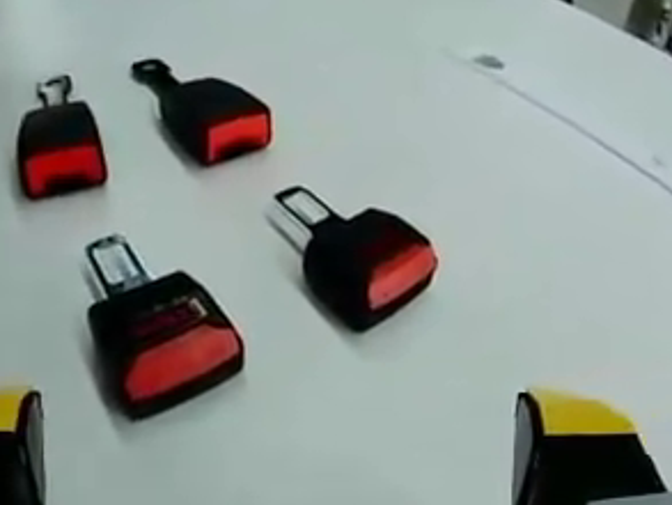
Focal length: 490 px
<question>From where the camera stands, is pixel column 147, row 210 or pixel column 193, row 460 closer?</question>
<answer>pixel column 193, row 460</answer>
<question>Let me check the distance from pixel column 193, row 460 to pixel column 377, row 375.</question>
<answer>roughly 8.5 cm</answer>
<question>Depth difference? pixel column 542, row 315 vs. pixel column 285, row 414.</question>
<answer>roughly 6.5 cm</answer>
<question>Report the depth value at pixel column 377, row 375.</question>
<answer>roughly 20.6 cm</answer>
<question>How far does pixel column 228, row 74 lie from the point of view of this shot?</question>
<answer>roughly 39.1 cm</answer>
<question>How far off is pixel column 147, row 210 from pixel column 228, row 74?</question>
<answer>roughly 19.1 cm</answer>
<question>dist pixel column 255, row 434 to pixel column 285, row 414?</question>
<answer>roughly 1.5 cm</answer>
